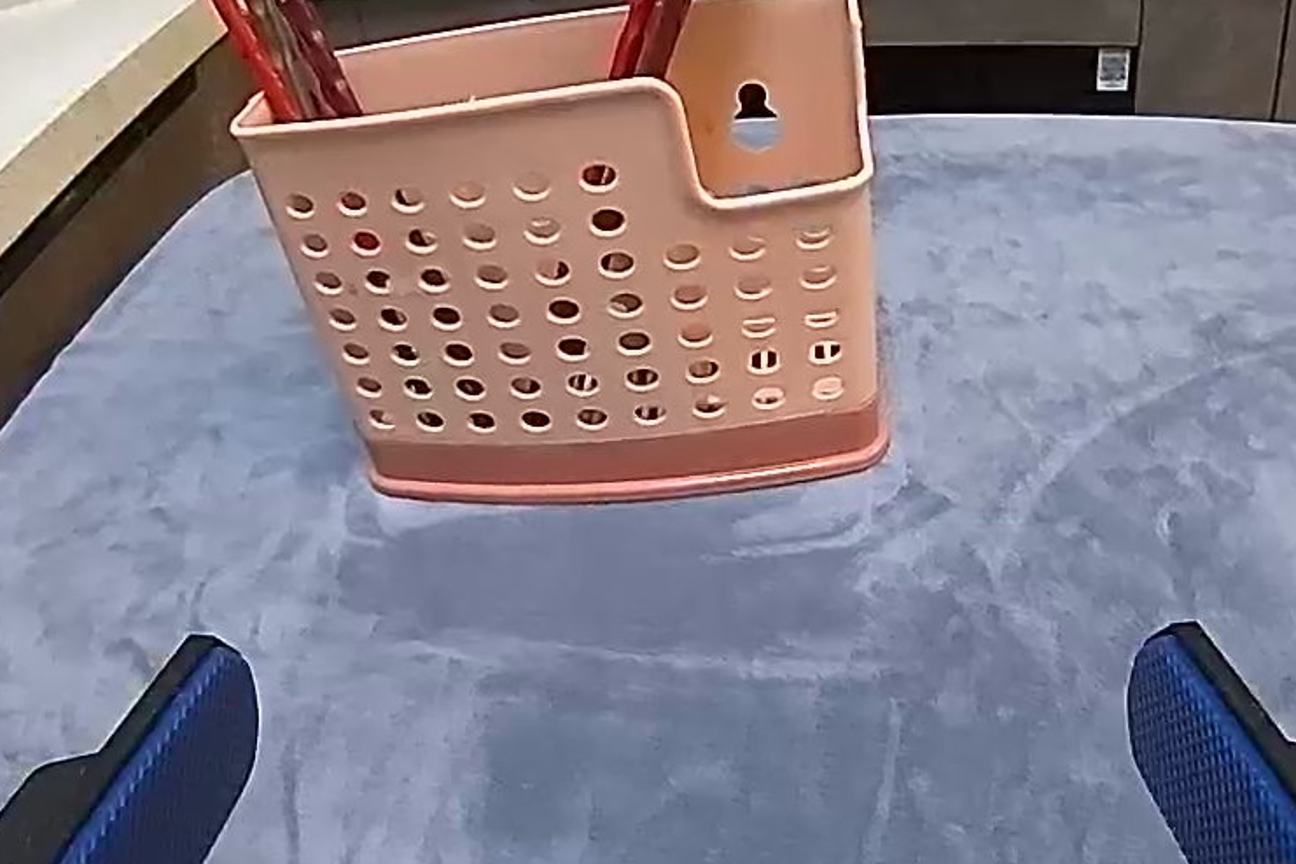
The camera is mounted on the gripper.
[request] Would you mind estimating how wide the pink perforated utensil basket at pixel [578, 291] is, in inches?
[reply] 6.9 inches.
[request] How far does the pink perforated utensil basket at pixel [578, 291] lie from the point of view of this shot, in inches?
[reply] 12.4 inches.
